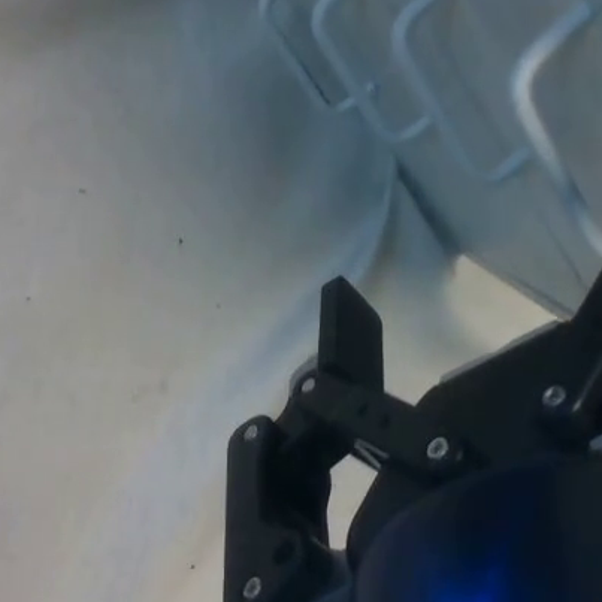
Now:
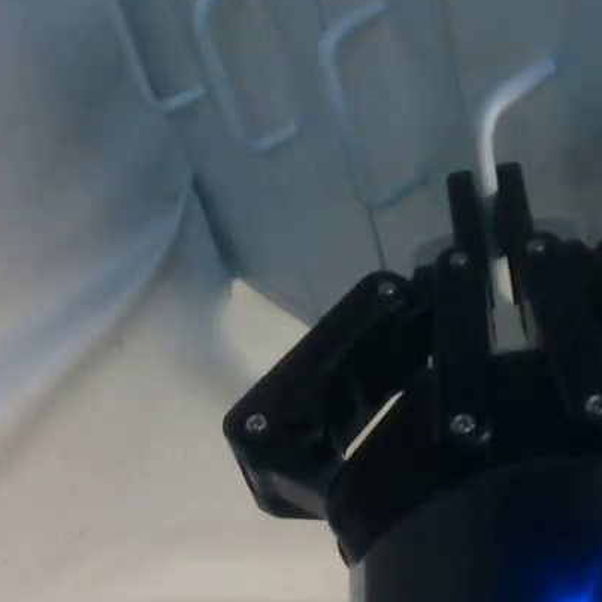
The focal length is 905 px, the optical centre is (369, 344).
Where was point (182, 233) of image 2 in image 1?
[394, 223]
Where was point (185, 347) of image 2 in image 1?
[417, 329]
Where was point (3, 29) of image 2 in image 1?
[197, 71]
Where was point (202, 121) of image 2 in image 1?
[382, 116]
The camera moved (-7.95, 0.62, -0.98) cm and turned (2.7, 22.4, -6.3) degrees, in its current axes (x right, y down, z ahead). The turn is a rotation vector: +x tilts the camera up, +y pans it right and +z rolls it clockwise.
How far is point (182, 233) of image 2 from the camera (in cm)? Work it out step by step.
Same point in image 1: (394, 223)
Lens distortion: small
With the camera's turn undone = (394, 223) rotated by (-2.7, -22.4, 6.3) degrees = (39, 243)
Shift in x = 39 - 182 = -143 px
Pixels from centre = 39 - 369 = -330 px
Depth = (focal length × move right - pixels from centre × move ahead) / shift = (905 × (-7.95) - (-330) × (-0.98)) / (-143) = (-7194.75 - 323.4) / (-143) = -7518.15 / (-143) = 52.6 cm
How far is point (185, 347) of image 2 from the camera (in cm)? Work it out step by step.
Same point in image 1: (417, 329)
Lens distortion: small
With the camera's turn undone = (417, 329) rotated by (-2.7, -22.4, 6.3) degrees = (51, 358)
Shift in x = 51 - 185 = -134 px
Pixels from centre = 51 - 369 = -318 px
Depth = (focal length × move right - pixels from centre × move ahead) / shift = (905 × (-7.95) - (-318) × (-0.98)) / (-134) = (-7194.75 - 311.64) / (-134) = -7506.39 / (-134) = 56.0 cm
